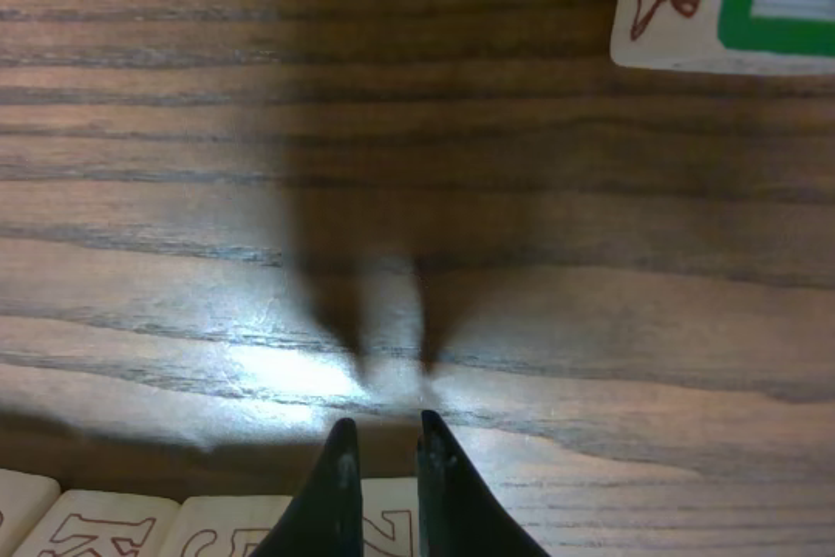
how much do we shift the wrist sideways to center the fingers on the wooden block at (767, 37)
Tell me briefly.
Roughly 47 mm right for the wooden block at (767, 37).
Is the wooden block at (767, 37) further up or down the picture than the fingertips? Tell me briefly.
The wooden block at (767, 37) is further up in the picture.
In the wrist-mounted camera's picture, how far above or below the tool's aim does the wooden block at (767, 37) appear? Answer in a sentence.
Go 72 mm up.
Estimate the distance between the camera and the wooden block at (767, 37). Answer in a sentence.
It's 59 mm away.
